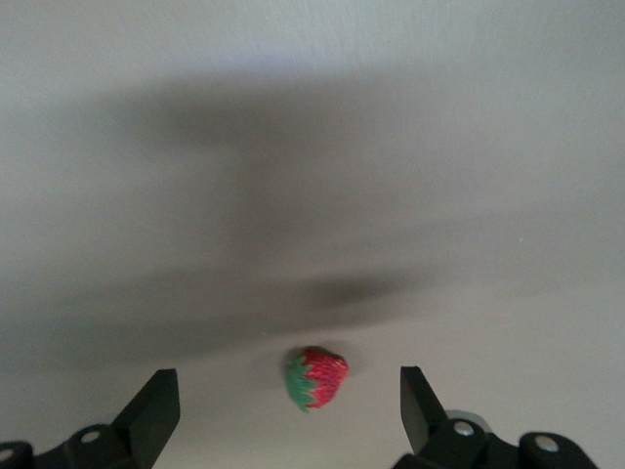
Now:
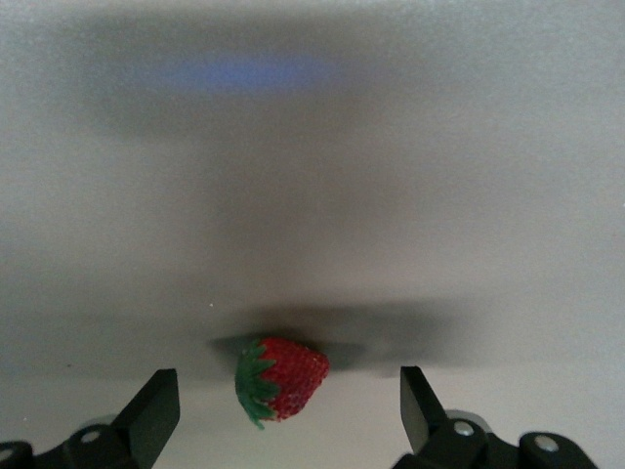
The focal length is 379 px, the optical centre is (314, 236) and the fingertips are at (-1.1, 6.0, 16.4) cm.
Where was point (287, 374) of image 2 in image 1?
[321, 374]
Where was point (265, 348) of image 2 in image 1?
[305, 358]
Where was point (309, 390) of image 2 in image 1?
[337, 383]
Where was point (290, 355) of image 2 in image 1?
[322, 361]
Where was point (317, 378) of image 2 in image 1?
[341, 375]
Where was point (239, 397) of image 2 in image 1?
[289, 391]
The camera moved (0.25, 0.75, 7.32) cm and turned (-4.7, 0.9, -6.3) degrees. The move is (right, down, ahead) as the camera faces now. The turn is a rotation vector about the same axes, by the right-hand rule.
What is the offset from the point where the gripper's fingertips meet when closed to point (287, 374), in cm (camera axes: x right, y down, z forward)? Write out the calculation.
In image 1: (321, 374)
Lens distortion: small
Corrected for the turn = (321, 374) rotated by (4.7, -0.9, 6.3) degrees = (302, 339)
Disparity in y = 339 - 374 = -35 px
Pixels from centre = 339 - 236 = 103 px
Depth = (focal length * move down - pixels from centre * move ahead) / disparity = (379 * 0.75 - 103 * 7.32) / (-35) = (284.25 - 753.96) / (-35) = -469.71 / (-35) = 13.4 cm
Right of the camera = (x - centre x) * depth / focal length = (287 - 314) * 13.4 / 379 = -1.0 cm
Down from the camera = (y - centre y) * depth / focal length = (374 - 236) * 13.4 / 379 = 4.9 cm
Offset = (right, down, depth) - fingertips = (-1.0, 4.9, 13.4) - (-1.1, 6.0, 16.4) = (0.1, -1.1, -3.0) cm
Would the fingertips close on that exact spot? maybe
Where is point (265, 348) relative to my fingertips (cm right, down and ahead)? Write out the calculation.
In image 1: (305, 358)
Lens distortion: small
Corrected for the turn = (305, 358) rotated by (4.7, -0.9, 6.3) degrees = (288, 323)
Disparity in y = 323 - 348 = -25 px
Pixels from centre = 323 - 236 = 87 px
Depth = (focal length * move down - pixels from centre * move ahead) / disparity = (379 * 0.75 - 87 * 7.32) / (-25) = (284.25 - 636.84) / (-25) = -352.59 / (-25) = 14.1 cm
Right of the camera = (x - centre x) * depth / focal length = (265 - 314) * 14.1 / 379 = -1.8 cm
Down from the camera = (y - centre y) * depth / focal length = (348 - 236) * 14.1 / 379 = 4.2 cm
Offset = (right, down, depth) - fingertips = (-1.8, 4.2, 14.1) - (-1.1, 6.0, 16.4) = (-0.7, -1.8, -2.3) cm
Would the fingertips close on that exact spot? no
